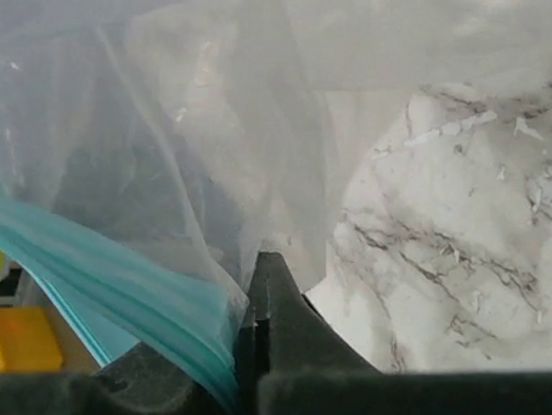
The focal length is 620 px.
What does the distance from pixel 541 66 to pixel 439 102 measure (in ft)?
0.20

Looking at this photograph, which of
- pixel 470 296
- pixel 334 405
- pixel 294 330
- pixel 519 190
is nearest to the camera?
pixel 334 405

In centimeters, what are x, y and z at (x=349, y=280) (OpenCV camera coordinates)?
(4.7, 4.7, 40.0)

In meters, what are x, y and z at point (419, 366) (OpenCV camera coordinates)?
(0.081, 0.090, 0.354)

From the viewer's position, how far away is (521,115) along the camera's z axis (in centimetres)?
31.1

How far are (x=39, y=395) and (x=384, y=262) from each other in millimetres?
354

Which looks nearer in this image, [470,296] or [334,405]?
[334,405]

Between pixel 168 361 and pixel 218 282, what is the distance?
3.6cm

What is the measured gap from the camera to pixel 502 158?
1.044ft

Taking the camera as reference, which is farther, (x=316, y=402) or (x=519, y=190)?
(x=519, y=190)

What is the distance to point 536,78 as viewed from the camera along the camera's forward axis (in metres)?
0.31

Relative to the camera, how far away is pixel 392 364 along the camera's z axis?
36.9cm

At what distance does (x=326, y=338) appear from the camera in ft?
0.30

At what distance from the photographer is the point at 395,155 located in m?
0.38

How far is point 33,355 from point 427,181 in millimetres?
583

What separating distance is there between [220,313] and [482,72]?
0.27 meters

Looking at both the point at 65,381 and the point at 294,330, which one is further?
the point at 294,330

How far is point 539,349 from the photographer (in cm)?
29.9

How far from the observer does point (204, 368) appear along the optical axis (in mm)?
81

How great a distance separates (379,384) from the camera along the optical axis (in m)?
0.03

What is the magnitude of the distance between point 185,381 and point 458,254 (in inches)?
11.20

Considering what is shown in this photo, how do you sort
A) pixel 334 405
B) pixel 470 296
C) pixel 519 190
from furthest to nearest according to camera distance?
pixel 470 296, pixel 519 190, pixel 334 405

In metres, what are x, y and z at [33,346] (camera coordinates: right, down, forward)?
(-0.296, 0.170, 0.766)
